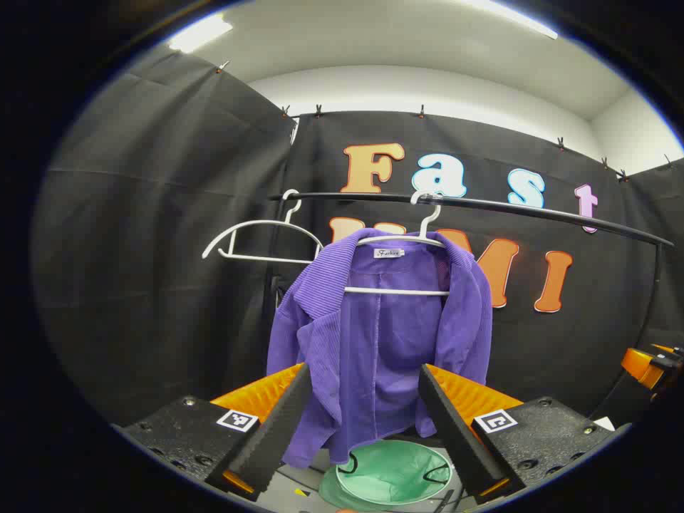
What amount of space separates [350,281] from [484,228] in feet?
2.498

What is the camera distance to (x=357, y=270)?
367 mm

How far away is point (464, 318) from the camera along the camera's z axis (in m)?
0.359

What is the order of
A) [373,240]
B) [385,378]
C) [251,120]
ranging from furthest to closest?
[251,120] → [385,378] → [373,240]

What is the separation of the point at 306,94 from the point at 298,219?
0.980m

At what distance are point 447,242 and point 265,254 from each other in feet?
3.061

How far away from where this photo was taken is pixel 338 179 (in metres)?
1.043

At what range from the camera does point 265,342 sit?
3.509 feet

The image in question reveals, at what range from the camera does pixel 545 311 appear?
69.5 cm

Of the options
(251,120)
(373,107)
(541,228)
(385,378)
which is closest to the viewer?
(385,378)

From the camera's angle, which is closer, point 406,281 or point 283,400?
point 283,400

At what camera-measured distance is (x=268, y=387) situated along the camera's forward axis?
10.5 cm

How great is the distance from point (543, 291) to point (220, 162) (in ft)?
4.966

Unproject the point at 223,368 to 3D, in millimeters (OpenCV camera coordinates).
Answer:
(-567, 574, 825)

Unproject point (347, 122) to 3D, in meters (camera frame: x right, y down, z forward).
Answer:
(0.004, -0.835, 1.056)

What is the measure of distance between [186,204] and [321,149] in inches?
29.97

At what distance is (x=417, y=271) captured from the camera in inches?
15.88

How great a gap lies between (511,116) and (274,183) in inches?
55.68

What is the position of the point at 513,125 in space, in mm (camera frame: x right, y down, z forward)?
(896, -831, 767)

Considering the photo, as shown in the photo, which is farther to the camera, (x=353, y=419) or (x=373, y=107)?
(x=373, y=107)

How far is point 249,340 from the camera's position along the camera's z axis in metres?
1.009

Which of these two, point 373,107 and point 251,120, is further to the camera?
point 373,107

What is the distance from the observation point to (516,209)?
0.914 feet
